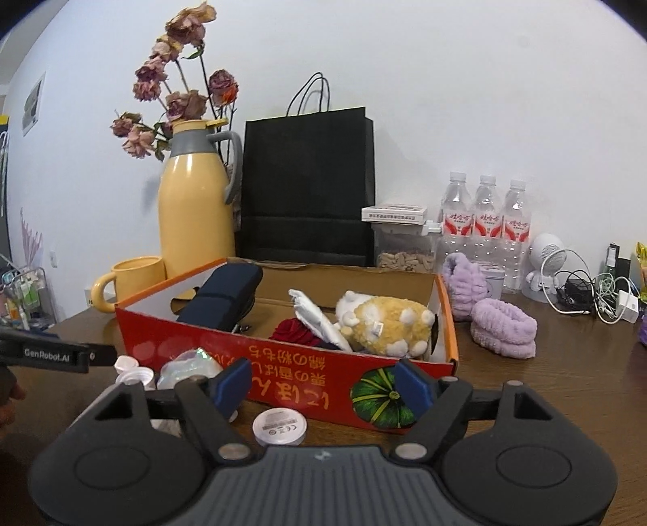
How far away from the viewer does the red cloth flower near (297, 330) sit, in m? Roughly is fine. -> The red cloth flower near (297, 330) sits about 0.30 metres away.
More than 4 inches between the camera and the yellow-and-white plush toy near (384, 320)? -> yes
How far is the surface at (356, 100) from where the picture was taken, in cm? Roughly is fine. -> It's about 54 centimetres away.
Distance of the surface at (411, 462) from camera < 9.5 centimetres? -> yes
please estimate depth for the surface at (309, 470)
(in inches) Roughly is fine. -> I'd say 2 inches.
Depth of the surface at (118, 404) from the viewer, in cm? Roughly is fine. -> Close to 7 centimetres.
